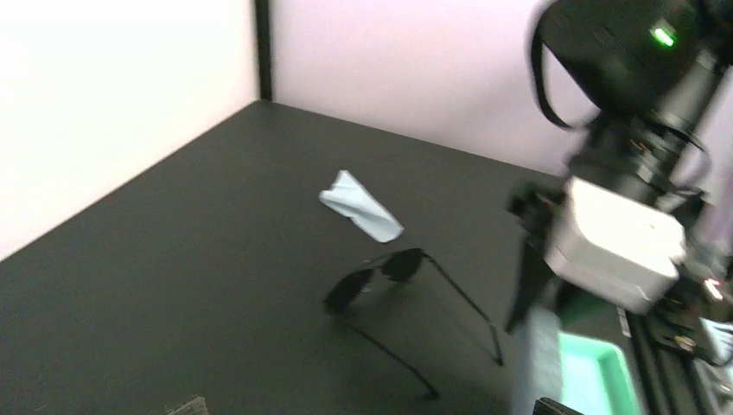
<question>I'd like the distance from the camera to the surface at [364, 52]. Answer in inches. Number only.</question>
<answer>29.4</answer>
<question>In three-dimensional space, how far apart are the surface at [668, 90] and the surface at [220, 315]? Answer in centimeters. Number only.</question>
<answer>41.3</answer>
